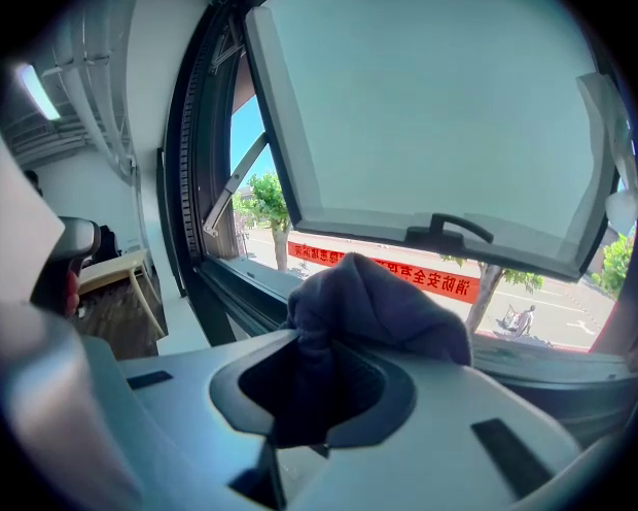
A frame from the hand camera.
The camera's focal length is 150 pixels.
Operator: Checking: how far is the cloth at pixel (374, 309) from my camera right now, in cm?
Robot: approx. 8.8cm
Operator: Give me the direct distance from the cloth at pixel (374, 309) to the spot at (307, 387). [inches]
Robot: approx. 2.8in
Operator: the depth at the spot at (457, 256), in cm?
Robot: approx. 26.5cm
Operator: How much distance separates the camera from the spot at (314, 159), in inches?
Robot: approx. 14.5in
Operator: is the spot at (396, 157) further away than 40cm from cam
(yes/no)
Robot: no
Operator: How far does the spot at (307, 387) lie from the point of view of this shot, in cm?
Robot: approx. 8.8cm
